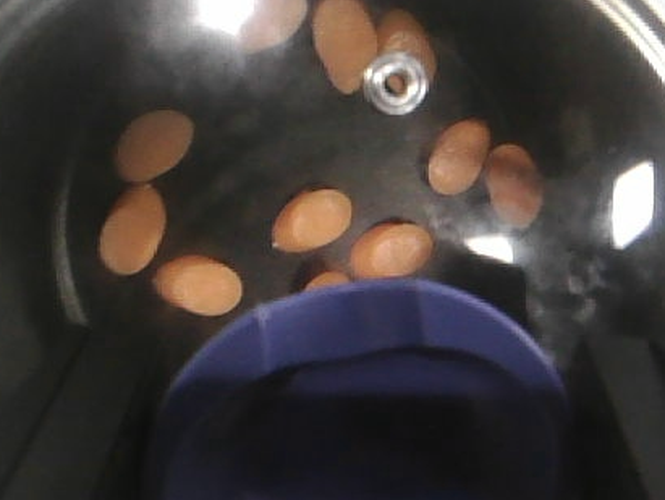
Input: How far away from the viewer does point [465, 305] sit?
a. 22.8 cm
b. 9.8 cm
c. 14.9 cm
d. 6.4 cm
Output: b
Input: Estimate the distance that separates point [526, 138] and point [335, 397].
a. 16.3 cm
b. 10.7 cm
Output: a
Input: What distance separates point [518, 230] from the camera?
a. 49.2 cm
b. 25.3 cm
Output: b
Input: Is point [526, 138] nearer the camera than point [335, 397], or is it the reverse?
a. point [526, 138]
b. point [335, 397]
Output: b
